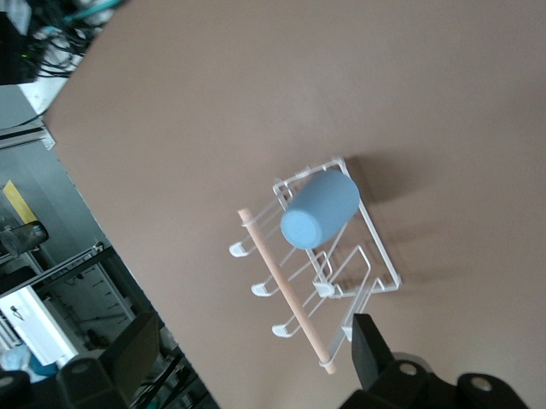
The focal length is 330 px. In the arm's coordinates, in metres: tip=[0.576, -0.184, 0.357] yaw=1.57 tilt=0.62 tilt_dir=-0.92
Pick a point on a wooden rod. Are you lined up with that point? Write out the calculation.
Wooden rod: at (286, 292)
Where the gripper would land if lowered straight down: (398, 151)
Error right in the image ≈ -0.083 m
Error up in the image ≈ -0.147 m
Image right, in the arm's axes = (cos(yaw), sin(yaw)) = (cos(1.57), sin(1.57)) = (0.001, 1.000)
Image up, in the arm's axes = (-sin(yaw), cos(yaw)) = (-1.000, 0.001)
Move = error right × image right + error up × image up = -0.083 × (0.001, 1.000) + (-0.147) × (-1.000, 0.001) = (0.147, -0.083) m
Goal = tip + move = (0.576, -0.184) + (0.147, -0.083) = (0.723, -0.267) m
Distance to move = √(0.147² + (-0.083)²) = 0.169 m
Lined up (within 0.02 m)? 0.169 ≥ 0.02, so no
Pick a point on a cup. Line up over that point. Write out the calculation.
Cup: at (320, 210)
Where the gripper would land if lowered straight down: (398, 151)
Error right in the image ≈ -0.053 m
Error up in the image ≈ -0.037 m
Image right, in the arm's axes = (cos(yaw), sin(yaw)) = (cos(1.57), sin(1.57)) = (0.001, 1.000)
Image up, in the arm's axes = (-sin(yaw), cos(yaw)) = (-1.000, 0.001)
Move = error right × image right + error up × image up = -0.053 × (0.001, 1.000) + (-0.037) × (-1.000, 0.001) = (0.037, -0.053) m
Goal = tip + move = (0.576, -0.184) + (0.037, -0.053) = (0.613, -0.237) m
Distance to move = √(0.037² + (-0.053)²) = 0.065 m
Already lined up (within 0.02 m)? 0.065 ≥ 0.02, so no
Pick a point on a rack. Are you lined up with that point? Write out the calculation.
Rack: at (375, 256)
Where the gripper would land if lowered straight down: (398, 151)
Error right in the image ≈ -0.013 m
Error up in the image ≈ -0.178 m
Image right, in the arm's axes = (cos(yaw), sin(yaw)) = (cos(1.57), sin(1.57)) = (0.001, 1.000)
Image up, in the arm's axes = (-sin(yaw), cos(yaw)) = (-1.000, 0.001)
Move = error right × image right + error up × image up = -0.013 × (0.001, 1.000) + (-0.178) × (-1.000, 0.001) = (0.178, -0.013) m
Goal = tip + move = (0.576, -0.184) + (0.178, -0.013) = (0.754, -0.197) m
Distance to move = √(0.178² + (-0.013)²) = 0.178 m
Lined up (within 0.02 m)? 0.178 ≥ 0.02, so no
